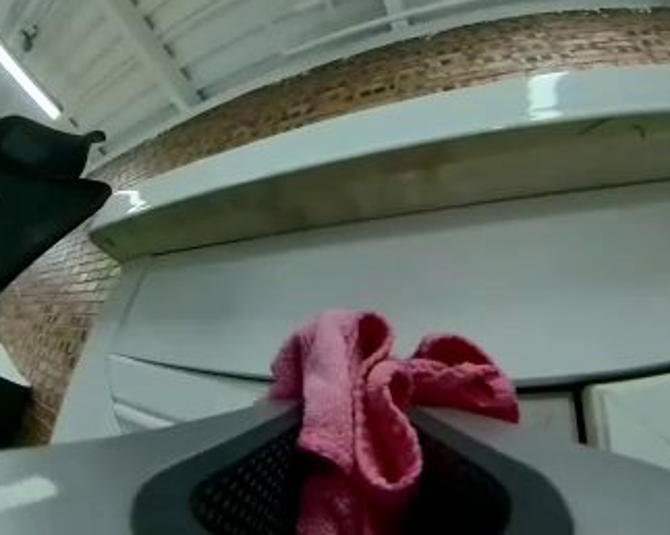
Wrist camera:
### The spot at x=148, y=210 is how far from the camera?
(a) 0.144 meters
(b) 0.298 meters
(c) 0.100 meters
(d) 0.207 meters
d

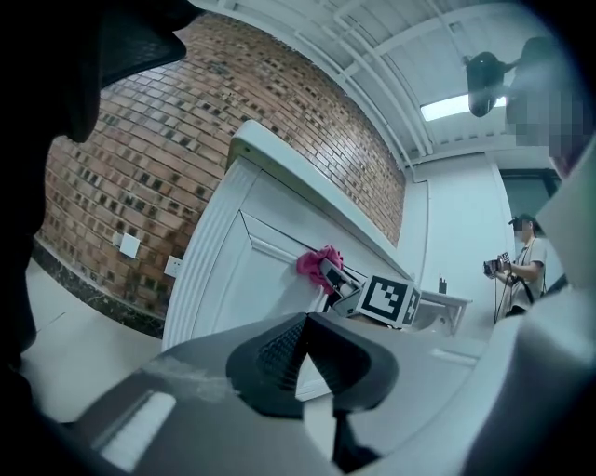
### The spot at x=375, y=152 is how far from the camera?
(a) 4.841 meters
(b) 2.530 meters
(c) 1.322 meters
c

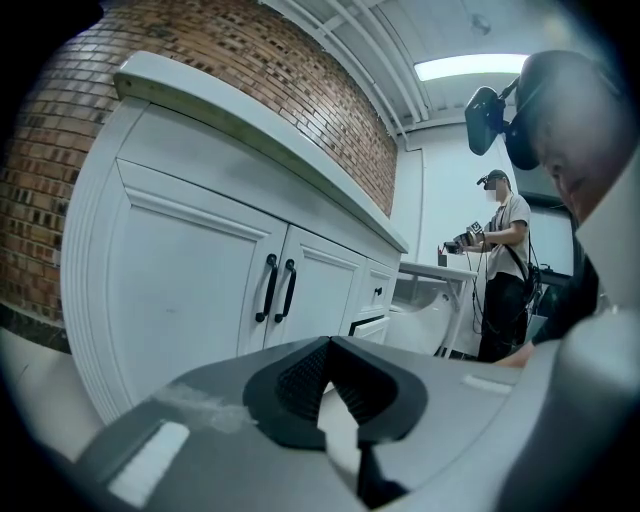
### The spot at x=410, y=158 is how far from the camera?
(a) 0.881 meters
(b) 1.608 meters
b

